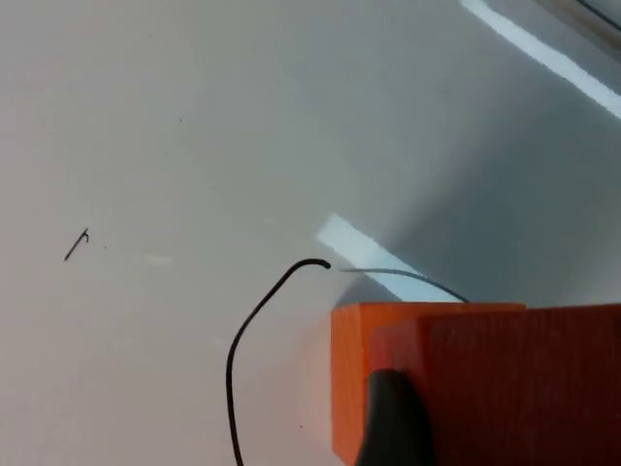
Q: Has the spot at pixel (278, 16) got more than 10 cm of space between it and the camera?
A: Yes
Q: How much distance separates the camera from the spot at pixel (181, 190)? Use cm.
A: Approx. 22.4 cm
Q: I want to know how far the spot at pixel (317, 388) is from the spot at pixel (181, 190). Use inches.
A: Approx. 3.5 in
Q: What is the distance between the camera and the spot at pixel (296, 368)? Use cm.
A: Approx. 21.9 cm
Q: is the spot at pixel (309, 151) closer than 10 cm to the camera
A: No
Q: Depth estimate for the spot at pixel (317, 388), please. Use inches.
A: Approx. 8.6 in
